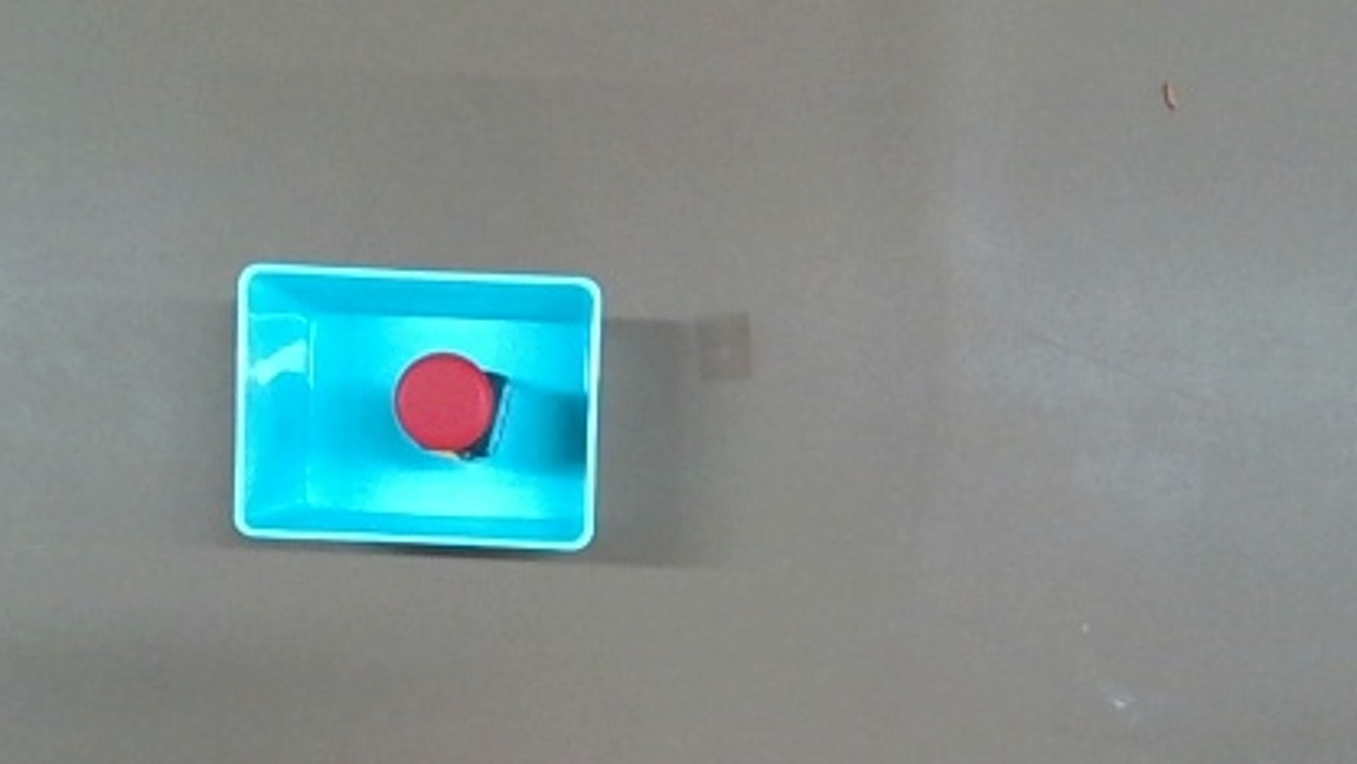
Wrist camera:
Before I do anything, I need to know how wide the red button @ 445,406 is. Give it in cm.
4.1 cm.
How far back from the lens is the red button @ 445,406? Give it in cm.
49.1 cm.
